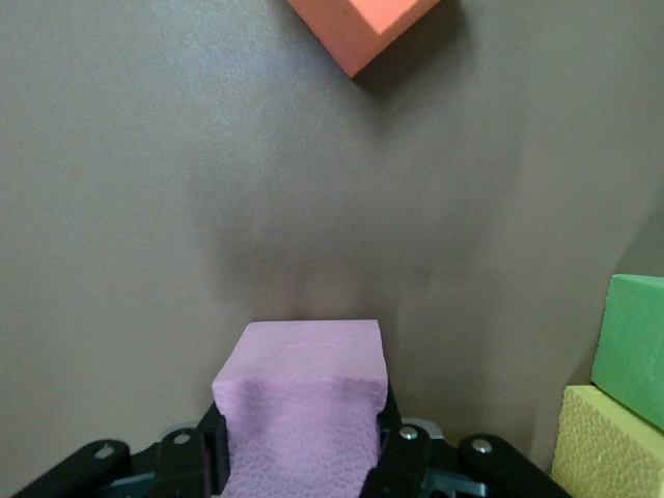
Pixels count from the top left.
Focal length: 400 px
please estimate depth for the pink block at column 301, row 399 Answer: 12.4cm
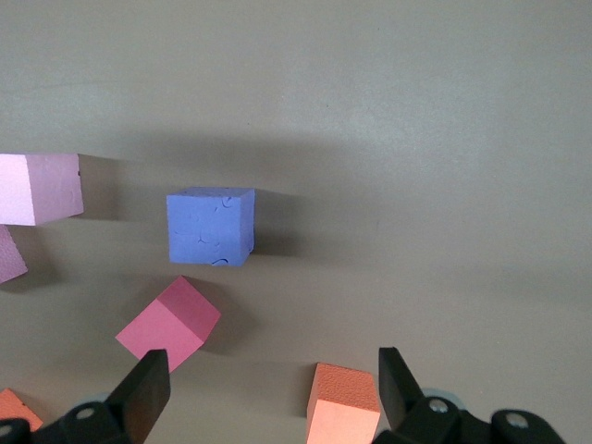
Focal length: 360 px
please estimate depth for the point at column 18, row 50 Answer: 33.1cm
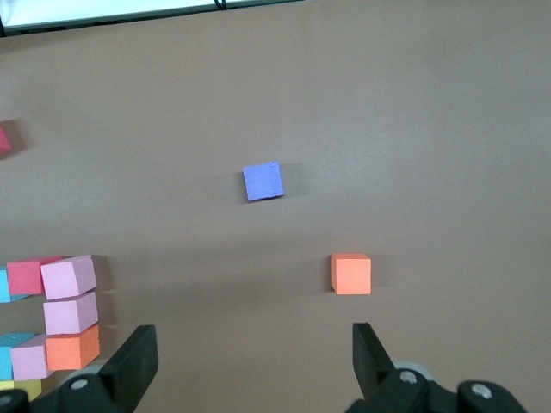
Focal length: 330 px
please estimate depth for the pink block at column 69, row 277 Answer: 59.0cm
